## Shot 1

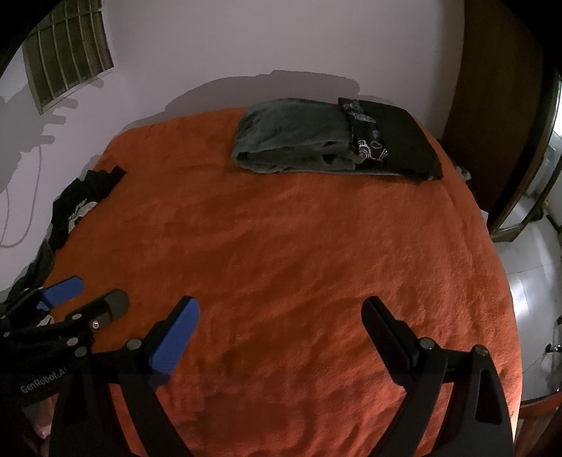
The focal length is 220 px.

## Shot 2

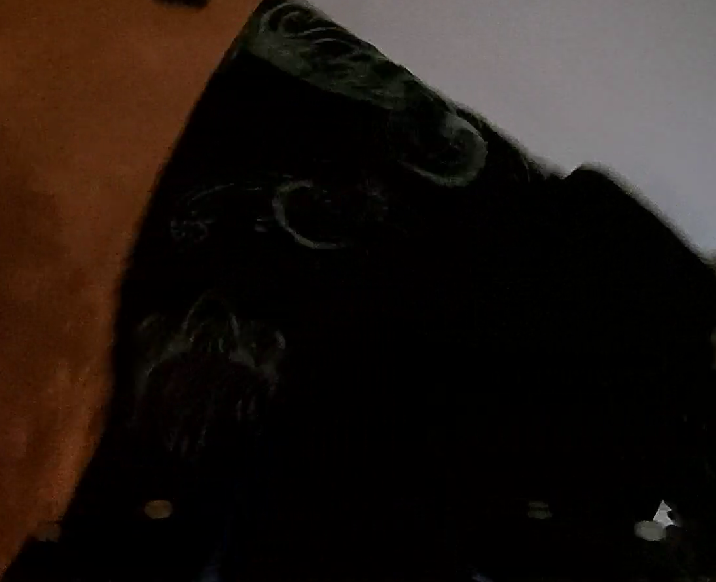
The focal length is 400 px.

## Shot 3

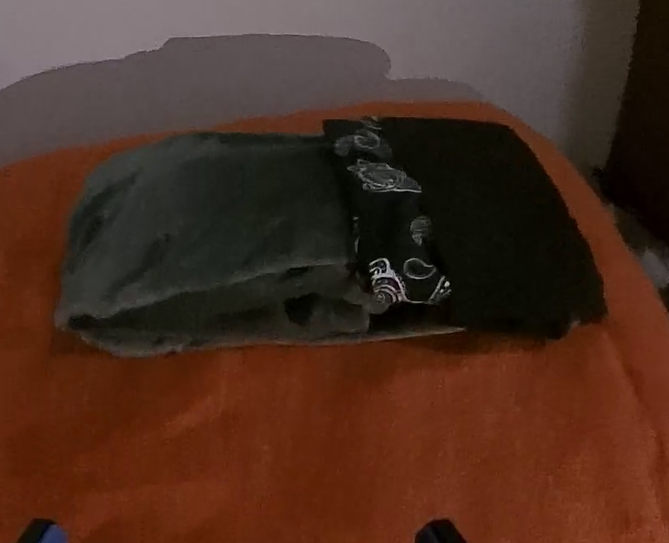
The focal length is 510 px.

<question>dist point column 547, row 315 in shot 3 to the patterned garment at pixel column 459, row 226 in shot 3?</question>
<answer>Close to 110 mm.</answer>
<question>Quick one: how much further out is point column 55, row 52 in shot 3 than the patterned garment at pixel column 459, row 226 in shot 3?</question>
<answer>It's 365 mm farther away.</answer>
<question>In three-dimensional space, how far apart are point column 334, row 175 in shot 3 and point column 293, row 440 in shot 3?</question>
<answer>Around 246 mm.</answer>
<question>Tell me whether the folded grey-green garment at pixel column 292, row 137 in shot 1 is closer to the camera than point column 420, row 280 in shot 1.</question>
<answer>No</answer>
